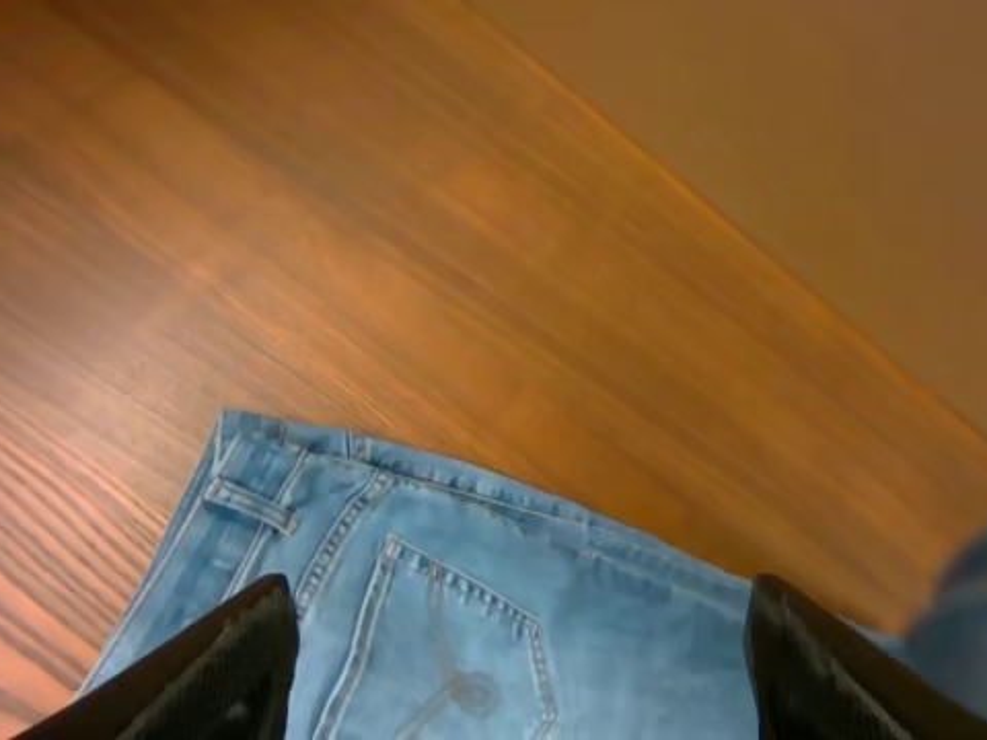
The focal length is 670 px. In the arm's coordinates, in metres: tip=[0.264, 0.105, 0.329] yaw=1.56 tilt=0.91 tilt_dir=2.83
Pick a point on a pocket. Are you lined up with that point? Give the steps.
Pocket: pixel (447, 671)
Where the gripper would land if lowered vertically: (318, 636)
Gap right in the picture: about 0.078 m
Gap up in the picture: about -0.018 m
Picture right, in the arm's axes = (cos(yaw), sin(yaw)) = (cos(1.56), sin(1.56)) = (0.011, 1.000)
Picture up, in the arm's axes = (-sin(yaw), cos(yaw)) = (-1.000, 0.011)
Move = gap right * picture right + gap up * picture up = 0.078 * (0.011, 1.000) + (-0.018) * (-1.000, 0.011) = (0.019, 0.078) m
New position = tip + move = (0.264, 0.105) + (0.019, 0.078) = (0.283, 0.183) m
Distance to move = sqrt(0.019^2 + 0.078^2) = 0.080 m
Lined up (within 0.02 m)? 0.080 >= 0.02, so no
